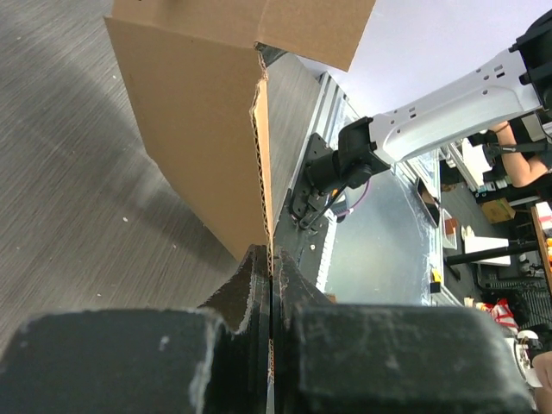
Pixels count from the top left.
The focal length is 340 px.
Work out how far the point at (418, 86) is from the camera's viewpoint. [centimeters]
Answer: The point at (418, 86) sits about 74.7 cm away.
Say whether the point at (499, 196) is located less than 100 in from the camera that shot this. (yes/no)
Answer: no
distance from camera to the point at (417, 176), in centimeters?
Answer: Somewhere near 101.4 cm.
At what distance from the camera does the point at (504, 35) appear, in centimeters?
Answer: About 62.1 cm from the camera.
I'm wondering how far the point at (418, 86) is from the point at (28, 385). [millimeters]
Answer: Approximately 843 mm.
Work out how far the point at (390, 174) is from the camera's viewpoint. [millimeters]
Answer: Its depth is about 879 mm.
